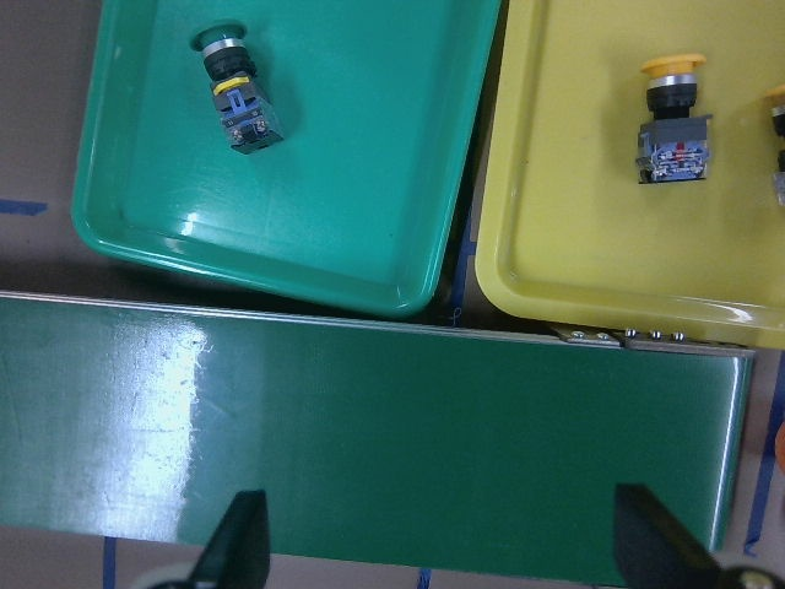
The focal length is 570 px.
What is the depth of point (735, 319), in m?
0.38
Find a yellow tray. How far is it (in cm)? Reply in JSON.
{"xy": [586, 246], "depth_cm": 39.6}
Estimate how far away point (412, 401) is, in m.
0.34
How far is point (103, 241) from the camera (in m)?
0.39
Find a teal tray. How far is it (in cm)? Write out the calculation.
Pixel: (334, 215)
Endpoints: (89, 99), (462, 161)
Span in pixels = sqrt((462 - 89)**2 + (161 - 99)**2) = 378 px
Physical span ~ 25.1 cm
Depth = focal length * physical span / span in pixels = 570 * 25.1 / 378 = 37.8 cm
